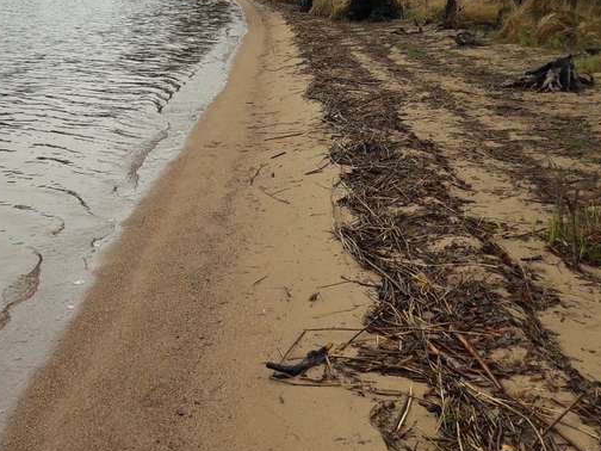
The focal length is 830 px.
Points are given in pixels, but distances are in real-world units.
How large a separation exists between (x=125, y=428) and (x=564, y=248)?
2573 mm

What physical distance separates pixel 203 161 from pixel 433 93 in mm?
3251

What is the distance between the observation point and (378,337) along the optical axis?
3914mm

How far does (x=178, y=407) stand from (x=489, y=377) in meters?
1.22

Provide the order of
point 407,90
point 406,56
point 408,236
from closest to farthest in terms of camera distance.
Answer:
1. point 408,236
2. point 407,90
3. point 406,56

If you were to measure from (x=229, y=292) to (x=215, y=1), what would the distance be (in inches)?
1375

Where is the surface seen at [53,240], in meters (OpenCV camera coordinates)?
(-1.78, 0.12, 5.83)

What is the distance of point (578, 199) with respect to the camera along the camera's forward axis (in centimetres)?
548

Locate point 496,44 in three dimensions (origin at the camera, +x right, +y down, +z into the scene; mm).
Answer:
(3167, -3007, 14195)

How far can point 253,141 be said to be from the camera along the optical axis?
877 centimetres

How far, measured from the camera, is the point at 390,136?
7.86 m

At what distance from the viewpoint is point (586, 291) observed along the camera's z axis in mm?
4269

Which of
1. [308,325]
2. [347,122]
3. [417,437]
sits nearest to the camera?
[417,437]

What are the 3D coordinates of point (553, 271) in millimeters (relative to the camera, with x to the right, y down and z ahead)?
(1227, 206, 4489)

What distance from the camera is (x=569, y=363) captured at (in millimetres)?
3599

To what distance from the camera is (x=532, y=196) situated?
5.73m

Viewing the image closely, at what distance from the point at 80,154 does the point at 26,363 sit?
488 centimetres

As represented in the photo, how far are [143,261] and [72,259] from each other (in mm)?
528

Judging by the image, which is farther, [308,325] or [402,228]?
[402,228]

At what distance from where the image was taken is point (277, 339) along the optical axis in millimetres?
4026

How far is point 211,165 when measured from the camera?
309 inches

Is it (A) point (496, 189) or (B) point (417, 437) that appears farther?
(A) point (496, 189)

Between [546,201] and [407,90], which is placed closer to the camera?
[546,201]
